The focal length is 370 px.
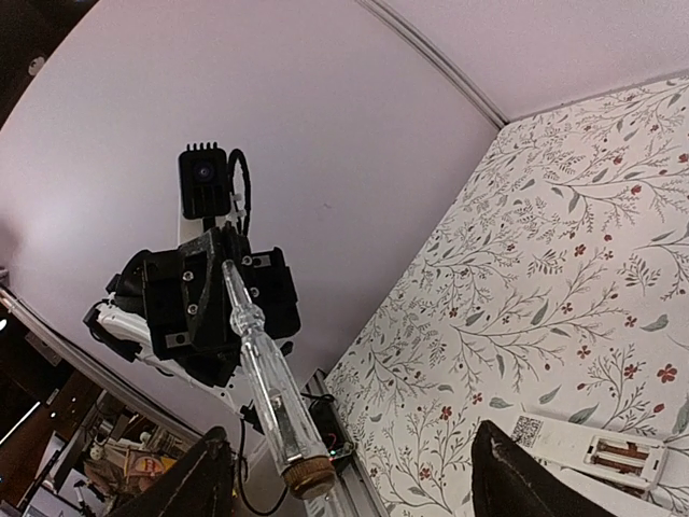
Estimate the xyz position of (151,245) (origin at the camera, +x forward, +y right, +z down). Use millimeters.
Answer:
(669, -391, -23)

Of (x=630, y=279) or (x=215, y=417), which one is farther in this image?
(x=215, y=417)

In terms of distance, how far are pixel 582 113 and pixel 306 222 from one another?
572 millimetres

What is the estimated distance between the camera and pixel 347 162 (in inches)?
29.48

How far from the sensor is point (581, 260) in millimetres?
363

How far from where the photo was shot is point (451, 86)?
791 millimetres

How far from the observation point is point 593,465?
0.20 meters

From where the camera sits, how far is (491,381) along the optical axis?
37.3 cm

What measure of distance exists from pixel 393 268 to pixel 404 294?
12.2cm

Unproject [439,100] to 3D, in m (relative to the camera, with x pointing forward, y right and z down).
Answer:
(0.787, 0.218, -0.363)

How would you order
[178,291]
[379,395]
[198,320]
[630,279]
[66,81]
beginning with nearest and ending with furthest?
[198,320], [178,291], [630,279], [379,395], [66,81]

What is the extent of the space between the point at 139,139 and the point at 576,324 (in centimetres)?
78.7

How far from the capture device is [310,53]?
0.70 metres

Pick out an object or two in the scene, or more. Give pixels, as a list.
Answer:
- clear pen-like stick (264, 372)

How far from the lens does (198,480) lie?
2.64 inches

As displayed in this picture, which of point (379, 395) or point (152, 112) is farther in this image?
point (152, 112)

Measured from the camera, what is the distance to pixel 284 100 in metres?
0.70

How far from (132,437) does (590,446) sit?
1265mm
